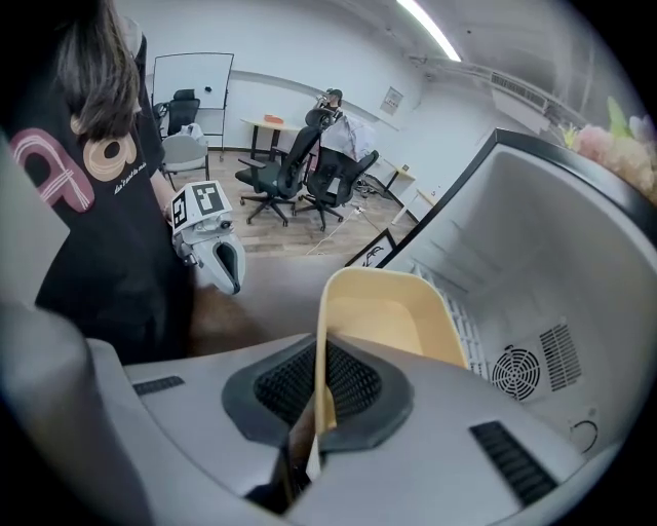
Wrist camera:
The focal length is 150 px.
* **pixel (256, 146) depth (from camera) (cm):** 231
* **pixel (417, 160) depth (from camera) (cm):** 287
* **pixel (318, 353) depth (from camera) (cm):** 10
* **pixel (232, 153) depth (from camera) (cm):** 234
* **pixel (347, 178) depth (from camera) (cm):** 140
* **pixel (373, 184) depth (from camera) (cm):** 354
